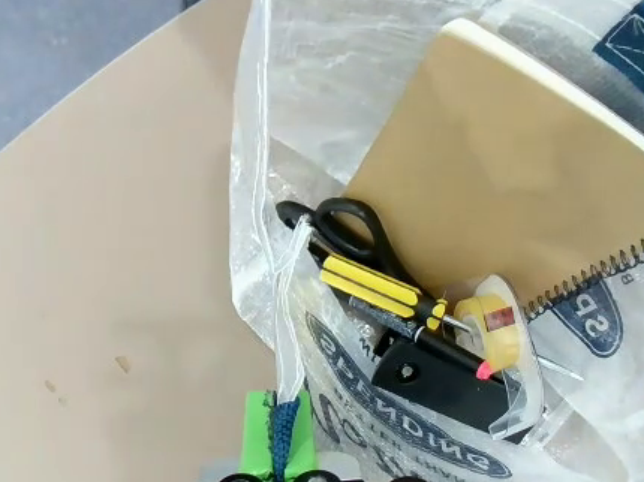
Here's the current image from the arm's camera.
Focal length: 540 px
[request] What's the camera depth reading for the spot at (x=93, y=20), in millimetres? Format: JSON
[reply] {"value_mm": 1388}
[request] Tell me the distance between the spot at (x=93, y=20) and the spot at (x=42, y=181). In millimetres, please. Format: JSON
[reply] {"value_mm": 1270}
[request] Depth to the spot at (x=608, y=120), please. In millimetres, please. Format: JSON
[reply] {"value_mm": 159}
